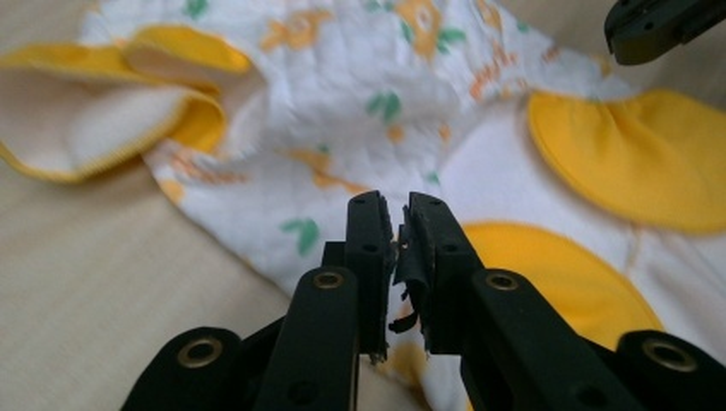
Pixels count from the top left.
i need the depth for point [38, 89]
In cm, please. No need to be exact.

~15 centimetres

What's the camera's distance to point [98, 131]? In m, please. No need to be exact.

~0.14 metres

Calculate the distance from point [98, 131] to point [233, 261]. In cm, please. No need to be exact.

~8 centimetres

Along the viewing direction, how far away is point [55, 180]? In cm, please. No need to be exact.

~14 centimetres

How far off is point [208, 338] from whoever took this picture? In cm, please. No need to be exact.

~6 centimetres

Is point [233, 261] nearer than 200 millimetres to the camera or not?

yes

